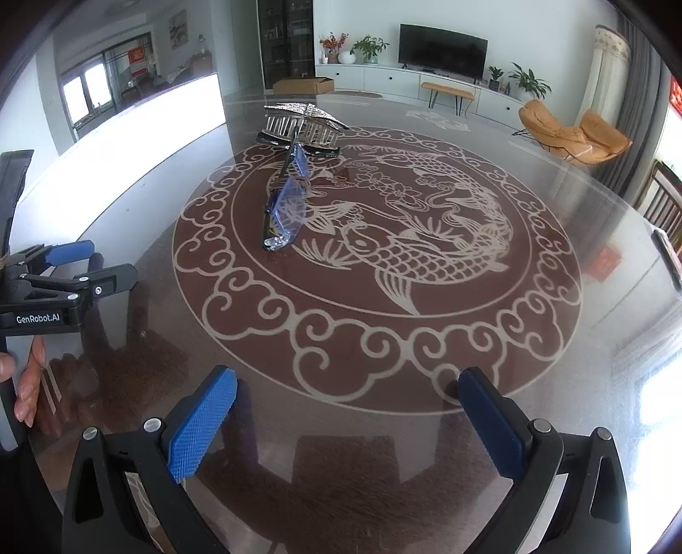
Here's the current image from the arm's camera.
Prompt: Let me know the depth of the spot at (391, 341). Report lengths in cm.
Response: Looks like 12.6 centimeters.

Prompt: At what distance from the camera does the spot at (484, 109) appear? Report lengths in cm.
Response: About 179.1 centimeters from the camera.

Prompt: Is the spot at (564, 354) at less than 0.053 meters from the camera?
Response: No

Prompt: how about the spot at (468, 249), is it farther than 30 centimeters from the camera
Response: No

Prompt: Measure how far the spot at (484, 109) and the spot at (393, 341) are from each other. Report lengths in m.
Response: I'd say 2.765 meters.

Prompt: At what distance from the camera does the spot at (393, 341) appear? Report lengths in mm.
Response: I'd estimate 126 millimeters.

